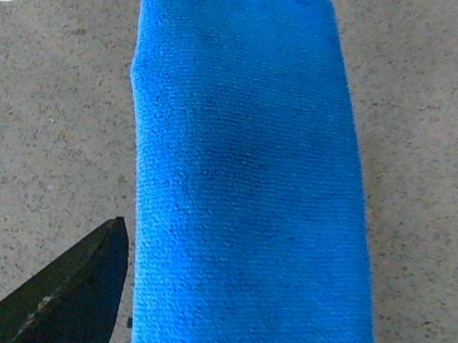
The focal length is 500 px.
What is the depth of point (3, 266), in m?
0.381
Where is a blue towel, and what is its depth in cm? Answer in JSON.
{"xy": [254, 306], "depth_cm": 19.9}
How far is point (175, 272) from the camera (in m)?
0.199
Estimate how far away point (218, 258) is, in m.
0.201
